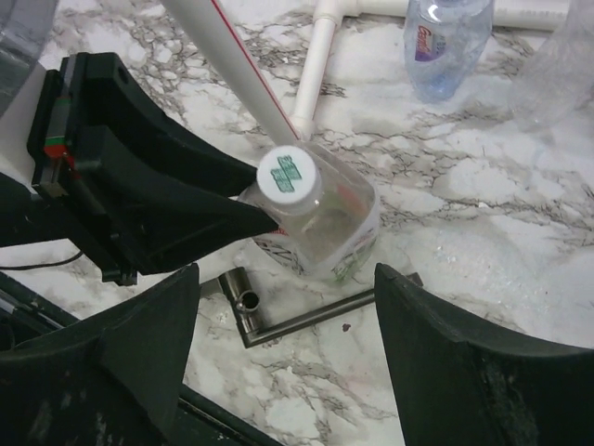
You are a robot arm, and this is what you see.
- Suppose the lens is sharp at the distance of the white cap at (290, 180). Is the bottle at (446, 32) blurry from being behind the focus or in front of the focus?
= behind the focus
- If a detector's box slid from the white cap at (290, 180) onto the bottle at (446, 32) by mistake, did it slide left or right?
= right
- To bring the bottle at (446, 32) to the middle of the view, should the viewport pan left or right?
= right
